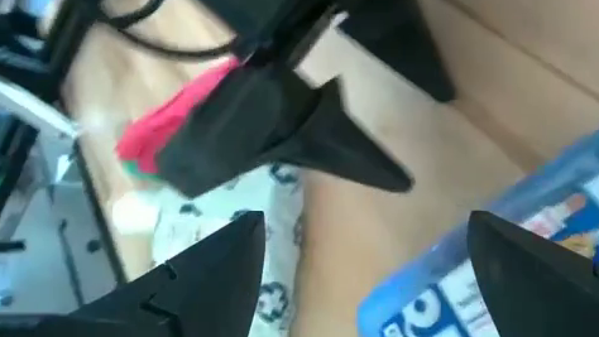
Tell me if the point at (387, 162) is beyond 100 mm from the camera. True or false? True
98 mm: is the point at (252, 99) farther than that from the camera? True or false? True
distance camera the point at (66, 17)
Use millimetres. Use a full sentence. From where the picture was taken, the point at (66, 17) is about 603 mm away.
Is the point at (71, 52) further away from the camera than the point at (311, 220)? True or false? True
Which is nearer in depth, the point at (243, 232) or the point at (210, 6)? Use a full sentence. Between the point at (243, 232) and the point at (210, 6), the one that comes first in depth is the point at (243, 232).
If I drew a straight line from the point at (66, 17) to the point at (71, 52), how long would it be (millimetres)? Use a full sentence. The point at (71, 52) lies at a distance from the point at (66, 17) of about 50 mm.
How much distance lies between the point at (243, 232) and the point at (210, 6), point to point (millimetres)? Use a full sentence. From the point at (243, 232) to the point at (210, 6) it is 110 mm.
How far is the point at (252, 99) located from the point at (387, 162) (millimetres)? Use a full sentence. As the crow flies, the point at (252, 99) to the point at (387, 162) is 78 mm.
